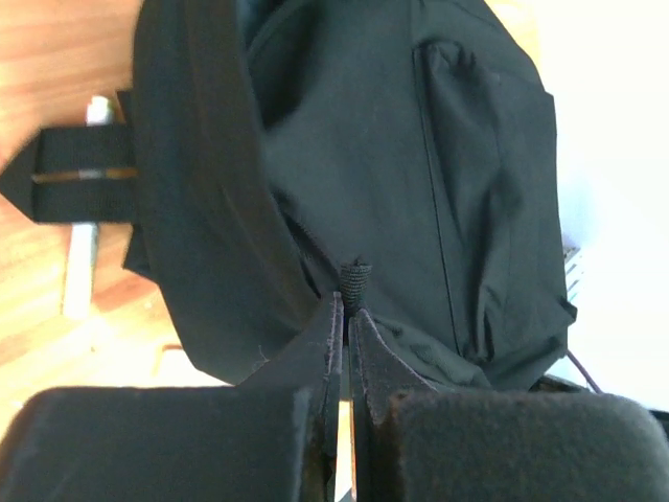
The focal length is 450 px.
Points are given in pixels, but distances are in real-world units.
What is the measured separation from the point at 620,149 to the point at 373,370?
66.3 centimetres

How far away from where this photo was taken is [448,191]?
0.351 metres

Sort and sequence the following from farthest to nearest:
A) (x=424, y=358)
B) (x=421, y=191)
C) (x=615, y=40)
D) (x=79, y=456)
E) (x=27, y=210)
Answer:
(x=615, y=40) > (x=421, y=191) > (x=424, y=358) > (x=27, y=210) > (x=79, y=456)

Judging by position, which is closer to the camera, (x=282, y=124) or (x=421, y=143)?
(x=282, y=124)

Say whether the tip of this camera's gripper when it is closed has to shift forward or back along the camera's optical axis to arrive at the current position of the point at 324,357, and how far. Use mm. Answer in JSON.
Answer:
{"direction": "back", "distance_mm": 53}

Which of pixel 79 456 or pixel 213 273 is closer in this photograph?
pixel 79 456

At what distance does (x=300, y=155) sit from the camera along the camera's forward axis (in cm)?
26.3

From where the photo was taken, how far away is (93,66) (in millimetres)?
255

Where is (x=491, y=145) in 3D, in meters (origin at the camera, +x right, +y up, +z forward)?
(0.121, 0.081, 0.344)

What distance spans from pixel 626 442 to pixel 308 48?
28.1cm

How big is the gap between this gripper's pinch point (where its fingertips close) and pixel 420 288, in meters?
0.193

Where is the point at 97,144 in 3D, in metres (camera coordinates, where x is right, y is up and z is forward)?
(-0.127, 0.057, 0.245)

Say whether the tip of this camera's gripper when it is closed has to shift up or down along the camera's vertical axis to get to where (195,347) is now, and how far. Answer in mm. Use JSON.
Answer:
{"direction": "down", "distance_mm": 32}

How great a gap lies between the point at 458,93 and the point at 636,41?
36.5 cm

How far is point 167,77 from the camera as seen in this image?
23.3cm

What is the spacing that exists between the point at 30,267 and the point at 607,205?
27.56 inches

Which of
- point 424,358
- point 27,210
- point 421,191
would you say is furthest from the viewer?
point 421,191

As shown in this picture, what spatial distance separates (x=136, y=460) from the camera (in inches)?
1.23

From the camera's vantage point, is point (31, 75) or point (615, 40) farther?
point (615, 40)

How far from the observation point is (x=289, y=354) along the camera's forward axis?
99 millimetres

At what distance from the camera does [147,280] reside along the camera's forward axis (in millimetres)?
287

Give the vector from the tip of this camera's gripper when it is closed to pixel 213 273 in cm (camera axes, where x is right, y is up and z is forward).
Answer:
(-6.8, 0.8, 9.0)

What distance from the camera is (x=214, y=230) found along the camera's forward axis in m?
0.240

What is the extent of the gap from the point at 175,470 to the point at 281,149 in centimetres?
23.6

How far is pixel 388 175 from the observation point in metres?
0.315

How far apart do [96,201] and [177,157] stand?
52 millimetres

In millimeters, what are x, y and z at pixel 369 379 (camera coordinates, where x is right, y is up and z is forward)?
(7, -24, 84)
